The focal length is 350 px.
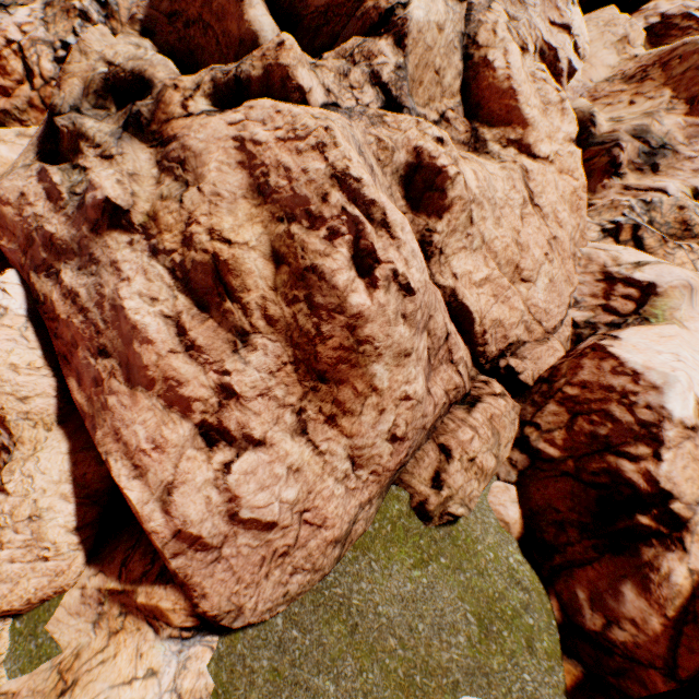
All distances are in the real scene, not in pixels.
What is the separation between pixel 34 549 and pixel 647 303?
12.6m

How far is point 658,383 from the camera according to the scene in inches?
230

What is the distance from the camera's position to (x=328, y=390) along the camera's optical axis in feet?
16.2

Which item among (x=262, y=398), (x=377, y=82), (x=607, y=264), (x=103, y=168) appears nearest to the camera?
(x=262, y=398)

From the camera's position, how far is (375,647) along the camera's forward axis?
5.15 metres

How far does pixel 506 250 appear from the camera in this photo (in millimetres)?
7449

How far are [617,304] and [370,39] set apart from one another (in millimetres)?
7783

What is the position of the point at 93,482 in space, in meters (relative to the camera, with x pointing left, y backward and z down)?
(4.20, -5.73, 2.17)

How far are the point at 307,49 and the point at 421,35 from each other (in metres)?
2.66

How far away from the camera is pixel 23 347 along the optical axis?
229 inches

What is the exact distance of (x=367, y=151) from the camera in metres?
5.90

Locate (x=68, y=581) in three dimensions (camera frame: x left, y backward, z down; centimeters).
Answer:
(444, -552, 367)

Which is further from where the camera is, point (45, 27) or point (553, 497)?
point (45, 27)

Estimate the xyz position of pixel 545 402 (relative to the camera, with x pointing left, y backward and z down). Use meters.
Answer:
(-3.92, -7.00, 1.06)

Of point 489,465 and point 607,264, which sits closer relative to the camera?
point 489,465

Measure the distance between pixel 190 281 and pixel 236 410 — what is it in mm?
1977

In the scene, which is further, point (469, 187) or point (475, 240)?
point (475, 240)

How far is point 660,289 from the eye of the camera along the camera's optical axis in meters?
8.01

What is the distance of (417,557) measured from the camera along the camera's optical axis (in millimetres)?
5680

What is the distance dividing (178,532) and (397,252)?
15.7 feet

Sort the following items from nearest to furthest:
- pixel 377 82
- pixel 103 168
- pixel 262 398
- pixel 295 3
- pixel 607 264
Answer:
pixel 262 398, pixel 103 168, pixel 377 82, pixel 295 3, pixel 607 264

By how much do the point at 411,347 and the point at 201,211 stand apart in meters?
3.62

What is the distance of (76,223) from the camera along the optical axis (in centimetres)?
564
